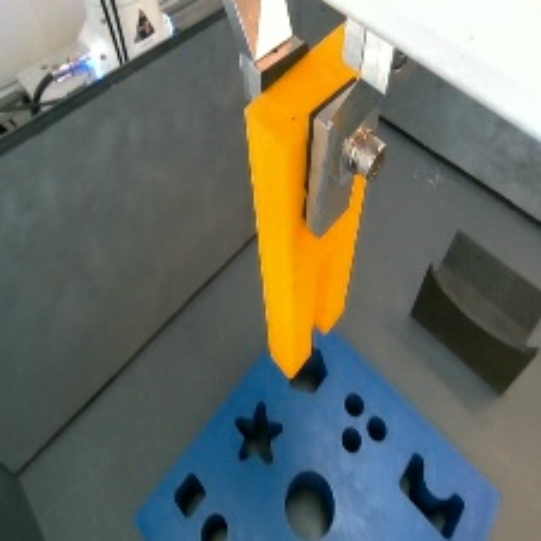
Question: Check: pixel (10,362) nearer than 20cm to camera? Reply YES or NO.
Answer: NO

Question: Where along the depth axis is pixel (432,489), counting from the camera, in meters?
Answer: 0.329

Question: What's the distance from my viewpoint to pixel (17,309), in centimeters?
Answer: 38.3

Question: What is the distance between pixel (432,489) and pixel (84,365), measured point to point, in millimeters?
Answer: 365

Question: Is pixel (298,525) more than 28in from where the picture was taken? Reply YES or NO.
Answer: NO

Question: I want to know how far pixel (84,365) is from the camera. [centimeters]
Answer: 41.6

